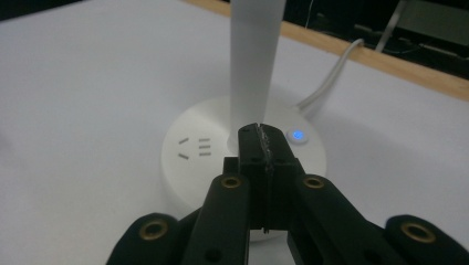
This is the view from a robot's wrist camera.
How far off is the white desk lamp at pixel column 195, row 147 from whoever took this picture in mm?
165mm

